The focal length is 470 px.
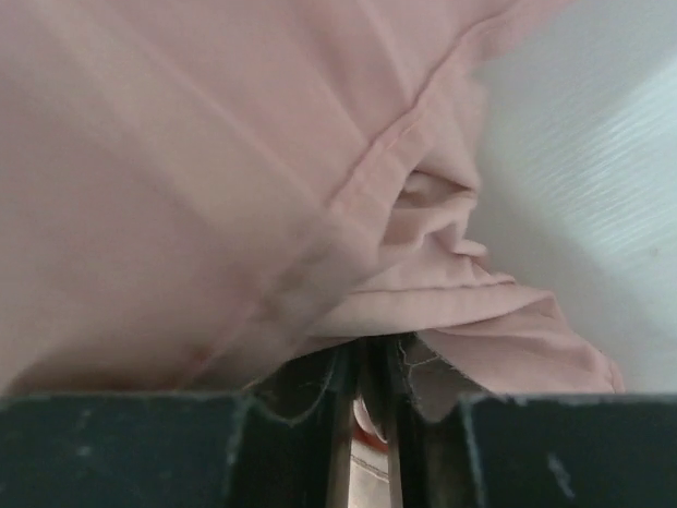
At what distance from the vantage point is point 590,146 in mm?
178

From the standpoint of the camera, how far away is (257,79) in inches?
4.81

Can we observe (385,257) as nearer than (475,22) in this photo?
Yes

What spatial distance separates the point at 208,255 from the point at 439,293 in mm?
69

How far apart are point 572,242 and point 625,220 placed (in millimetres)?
22

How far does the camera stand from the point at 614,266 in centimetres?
18.9

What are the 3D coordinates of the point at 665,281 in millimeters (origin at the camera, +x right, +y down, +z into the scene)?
(133, 11, 182)

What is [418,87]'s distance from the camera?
15.0 centimetres

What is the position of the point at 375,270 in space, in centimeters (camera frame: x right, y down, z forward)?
(1.0, 0.4, 12.2)

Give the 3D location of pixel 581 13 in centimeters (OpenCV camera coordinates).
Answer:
(8.9, -8.8, 16.5)

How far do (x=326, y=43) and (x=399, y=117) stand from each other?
0.100 feet

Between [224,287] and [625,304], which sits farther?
[625,304]

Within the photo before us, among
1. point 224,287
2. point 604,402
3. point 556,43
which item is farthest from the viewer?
point 556,43

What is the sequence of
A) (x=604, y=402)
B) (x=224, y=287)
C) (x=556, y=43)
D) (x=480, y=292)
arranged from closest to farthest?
1. (x=604, y=402)
2. (x=224, y=287)
3. (x=480, y=292)
4. (x=556, y=43)

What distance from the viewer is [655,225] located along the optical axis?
177mm

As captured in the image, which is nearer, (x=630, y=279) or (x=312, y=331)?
(x=312, y=331)

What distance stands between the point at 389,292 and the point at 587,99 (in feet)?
0.380

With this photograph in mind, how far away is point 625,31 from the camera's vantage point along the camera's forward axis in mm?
161

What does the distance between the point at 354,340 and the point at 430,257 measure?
0.126ft

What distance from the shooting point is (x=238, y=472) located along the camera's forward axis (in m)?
0.040

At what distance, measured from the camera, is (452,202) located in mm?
150

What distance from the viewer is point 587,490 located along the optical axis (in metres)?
0.029

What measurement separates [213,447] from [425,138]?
0.127 m
